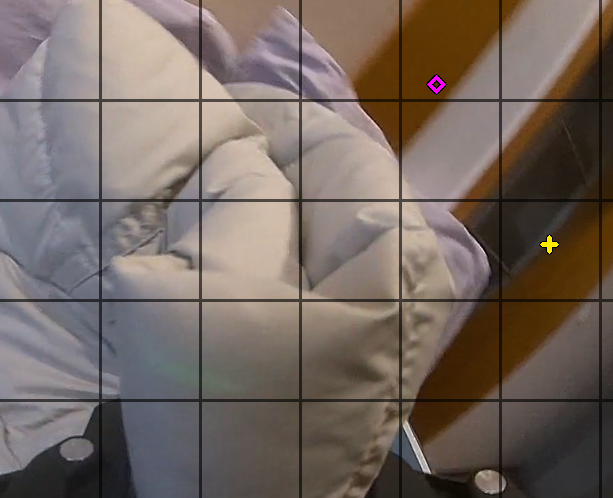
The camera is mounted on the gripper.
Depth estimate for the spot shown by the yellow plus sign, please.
The spot shown by the yellow plus sign has a depth from the camera of 5.3 ft.

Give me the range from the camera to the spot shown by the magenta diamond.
Relative to the camera, the spot shown by the magenta diamond sits at a depth of 2.2 ft.

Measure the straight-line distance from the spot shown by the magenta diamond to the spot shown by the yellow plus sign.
The estimated distance from the spot shown by the yellow plus sign to the spot shown by the magenta diamond is 4.2 ft.

